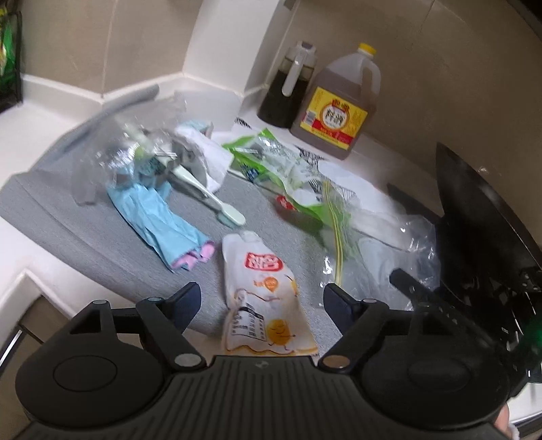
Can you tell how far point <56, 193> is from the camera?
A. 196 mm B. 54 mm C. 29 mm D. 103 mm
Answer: A.
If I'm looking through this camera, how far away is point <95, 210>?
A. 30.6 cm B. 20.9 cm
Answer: B.
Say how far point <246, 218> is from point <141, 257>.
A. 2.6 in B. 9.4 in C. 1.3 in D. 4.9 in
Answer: D.
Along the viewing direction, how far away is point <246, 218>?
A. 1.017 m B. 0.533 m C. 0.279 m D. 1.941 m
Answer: C.
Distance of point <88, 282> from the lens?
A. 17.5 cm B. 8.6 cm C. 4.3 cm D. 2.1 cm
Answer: A.
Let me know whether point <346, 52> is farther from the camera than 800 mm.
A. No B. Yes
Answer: A.
